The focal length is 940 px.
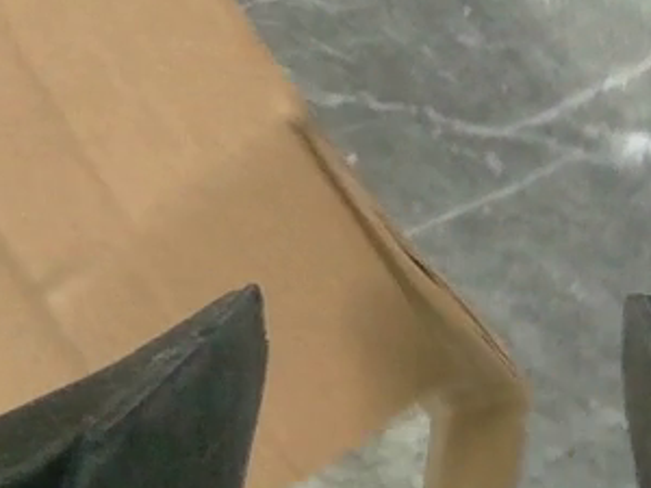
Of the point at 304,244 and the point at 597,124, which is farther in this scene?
the point at 597,124

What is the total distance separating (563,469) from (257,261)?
206mm

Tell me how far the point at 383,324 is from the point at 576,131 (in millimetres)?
204

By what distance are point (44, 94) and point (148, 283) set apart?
0.039m

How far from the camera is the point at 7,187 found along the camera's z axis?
179mm

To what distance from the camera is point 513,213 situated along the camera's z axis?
1.162 ft

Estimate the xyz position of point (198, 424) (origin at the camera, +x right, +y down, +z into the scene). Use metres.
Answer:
(-0.015, 0.022, 0.121)

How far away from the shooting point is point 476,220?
13.98 inches

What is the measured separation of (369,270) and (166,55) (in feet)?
0.181

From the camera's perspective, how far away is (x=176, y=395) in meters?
0.112

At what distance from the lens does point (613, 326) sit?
345 millimetres

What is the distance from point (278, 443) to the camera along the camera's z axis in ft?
0.598

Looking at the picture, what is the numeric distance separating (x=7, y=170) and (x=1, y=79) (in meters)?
0.017

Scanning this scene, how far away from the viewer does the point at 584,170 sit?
354 millimetres

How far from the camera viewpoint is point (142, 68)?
18.0 centimetres

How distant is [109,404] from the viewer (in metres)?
0.103

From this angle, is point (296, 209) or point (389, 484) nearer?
point (296, 209)

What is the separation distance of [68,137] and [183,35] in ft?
0.091

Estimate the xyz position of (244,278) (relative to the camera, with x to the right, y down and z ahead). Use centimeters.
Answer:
(-1.4, 0.6, 17.9)

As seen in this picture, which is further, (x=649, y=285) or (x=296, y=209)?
(x=649, y=285)

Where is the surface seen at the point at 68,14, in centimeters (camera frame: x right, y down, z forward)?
(-4.7, -4.3, 18.2)
